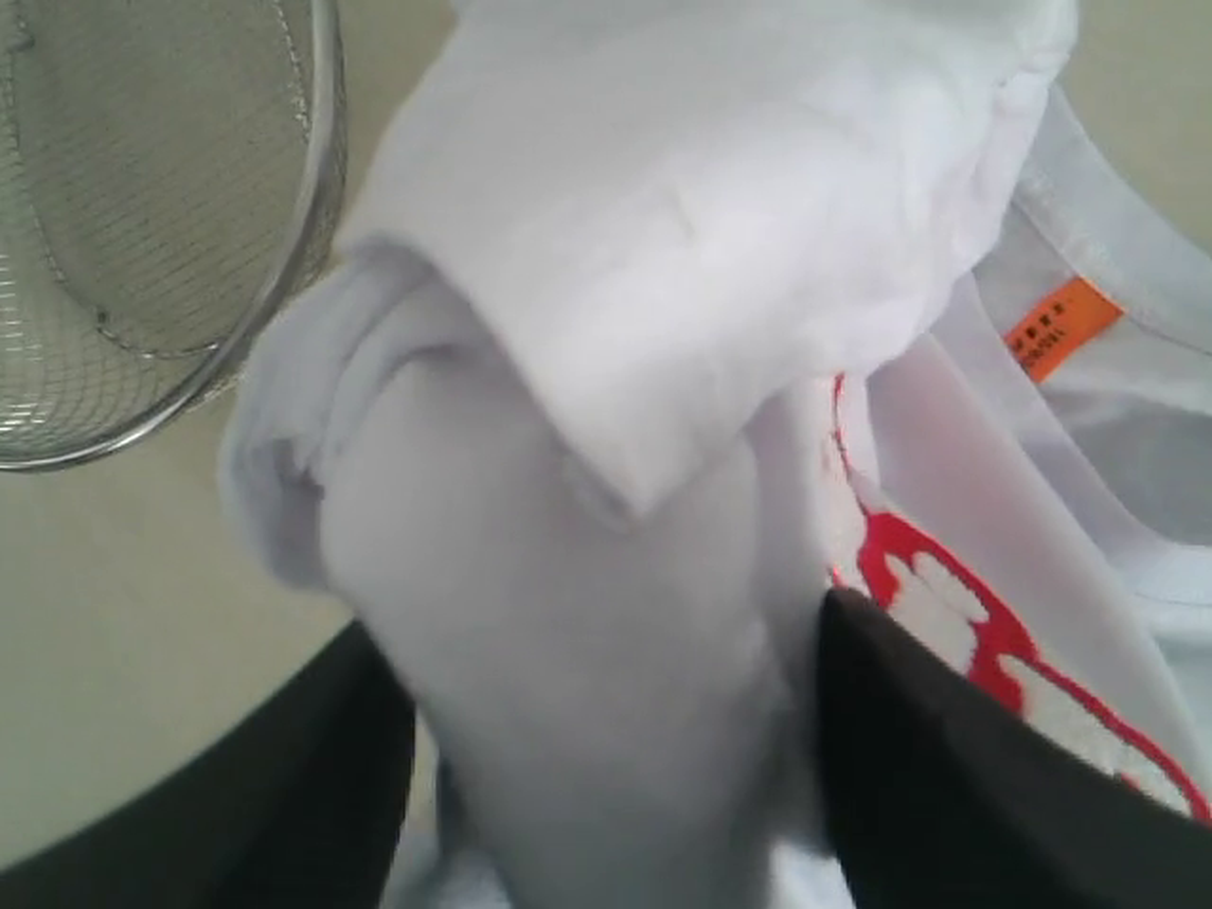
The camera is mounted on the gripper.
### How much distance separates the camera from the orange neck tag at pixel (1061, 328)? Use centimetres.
24.8 centimetres

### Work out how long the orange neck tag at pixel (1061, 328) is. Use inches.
1.1 inches

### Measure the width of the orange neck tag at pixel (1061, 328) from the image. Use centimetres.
1.6 centimetres

